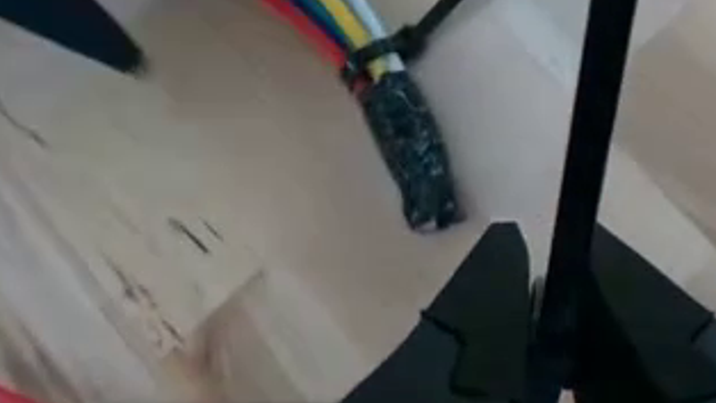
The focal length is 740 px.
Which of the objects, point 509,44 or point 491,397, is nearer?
point 491,397

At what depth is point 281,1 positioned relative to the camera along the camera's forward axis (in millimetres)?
212

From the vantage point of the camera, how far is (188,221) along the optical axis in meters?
0.218

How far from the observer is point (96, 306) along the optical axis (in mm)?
224

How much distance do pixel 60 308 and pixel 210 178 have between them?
56mm

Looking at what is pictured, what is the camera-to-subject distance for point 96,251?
0.225m

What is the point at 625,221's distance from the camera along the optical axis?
18.5cm

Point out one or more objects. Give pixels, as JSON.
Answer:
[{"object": "zip-tie strip", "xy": [616, 1]}]

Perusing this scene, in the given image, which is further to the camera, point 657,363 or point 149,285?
point 149,285

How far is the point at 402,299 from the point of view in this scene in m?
0.200

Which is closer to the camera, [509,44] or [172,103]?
[509,44]

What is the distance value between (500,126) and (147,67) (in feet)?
0.342

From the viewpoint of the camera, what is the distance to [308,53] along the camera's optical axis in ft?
0.692

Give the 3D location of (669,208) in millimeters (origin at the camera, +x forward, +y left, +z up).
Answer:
(182, -80, -2)

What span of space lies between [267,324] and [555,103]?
0.321 feet

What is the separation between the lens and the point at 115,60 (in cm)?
18.5

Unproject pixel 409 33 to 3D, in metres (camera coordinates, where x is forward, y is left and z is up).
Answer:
(0.201, -0.014, 0.047)

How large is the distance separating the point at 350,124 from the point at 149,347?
82 millimetres
